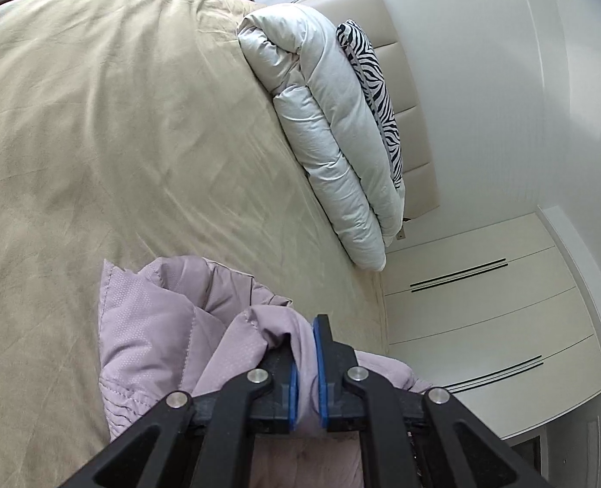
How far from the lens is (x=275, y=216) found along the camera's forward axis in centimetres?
49.3

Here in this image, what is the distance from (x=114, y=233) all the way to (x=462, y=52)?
1972 millimetres

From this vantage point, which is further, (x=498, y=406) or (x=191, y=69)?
(x=498, y=406)

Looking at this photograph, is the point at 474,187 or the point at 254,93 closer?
the point at 254,93

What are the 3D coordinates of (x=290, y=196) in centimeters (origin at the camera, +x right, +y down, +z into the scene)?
(-2.2, -10.7, 59.1)

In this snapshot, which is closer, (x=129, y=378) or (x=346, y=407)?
(x=346, y=407)

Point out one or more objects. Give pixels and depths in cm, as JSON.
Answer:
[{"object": "bed", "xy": [109, 148], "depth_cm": 17.4}]

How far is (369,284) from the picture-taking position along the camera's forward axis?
1237 millimetres

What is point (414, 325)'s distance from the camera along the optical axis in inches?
79.23

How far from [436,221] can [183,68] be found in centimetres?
243.0

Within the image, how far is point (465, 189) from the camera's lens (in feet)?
6.359

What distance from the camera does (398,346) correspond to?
6.429 ft

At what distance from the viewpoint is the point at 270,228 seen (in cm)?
46.1

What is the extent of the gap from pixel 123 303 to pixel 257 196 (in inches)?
13.11

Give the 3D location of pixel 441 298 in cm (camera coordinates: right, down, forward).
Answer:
(122.5, 46.5, 203.5)

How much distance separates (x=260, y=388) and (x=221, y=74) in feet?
1.685

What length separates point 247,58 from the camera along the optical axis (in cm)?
53.6

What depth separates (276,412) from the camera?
0.064m
